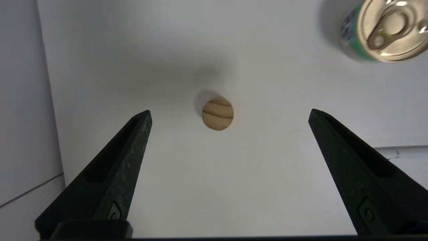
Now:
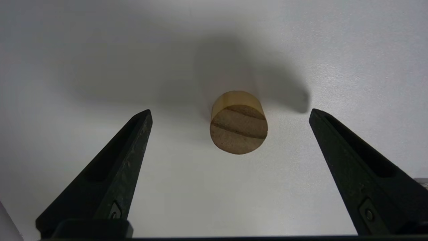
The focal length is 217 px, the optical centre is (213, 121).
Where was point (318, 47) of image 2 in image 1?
[257, 69]
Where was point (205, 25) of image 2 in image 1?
[197, 64]
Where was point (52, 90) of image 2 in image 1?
[115, 105]
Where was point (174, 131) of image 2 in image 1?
[183, 126]
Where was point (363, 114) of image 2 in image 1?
[294, 106]
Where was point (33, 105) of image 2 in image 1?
[102, 115]
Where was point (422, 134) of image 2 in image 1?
[334, 116]
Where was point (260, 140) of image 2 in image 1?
[230, 119]
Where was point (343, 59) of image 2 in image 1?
[272, 74]
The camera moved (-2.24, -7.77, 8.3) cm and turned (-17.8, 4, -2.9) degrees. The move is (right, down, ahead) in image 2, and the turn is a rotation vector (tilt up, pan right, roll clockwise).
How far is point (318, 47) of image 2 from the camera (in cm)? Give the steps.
Match in image 1: (257, 69)
Lens distortion: small
Corrected for the turn = (257, 69) rotated by (17.8, -4, 2.9) degrees = (251, -7)
Disparity in x = 251 - 318 = -67 px
Pixels from centre = 251 - 213 = 38 px
Depth = (focal length * move right - pixels from centre * move ahead) / disparity = (217 * (-2.24) - 38 * 8.3) / (-67) = (-486.08 - 315.4) / (-67) = -801.48 / (-67) = 12.0 cm
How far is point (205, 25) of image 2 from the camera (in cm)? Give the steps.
Match in image 1: (197, 64)
Lens distortion: small
Corrected for the turn = (197, 64) rotated by (17.8, -4, 2.9) degrees = (183, -20)
Disparity in y = -20 - 25 = -45 px
Pixels from centre = -20 - 121 = -141 px
Depth = (focal length * move down - pixels from centre * move ahead) / disparity = (217 * (-7.77) - (-141) * 8.3) / (-45) = (-1686.09 - (-1170.3)) / (-45) = -515.79 / (-45) = 11.5 cm
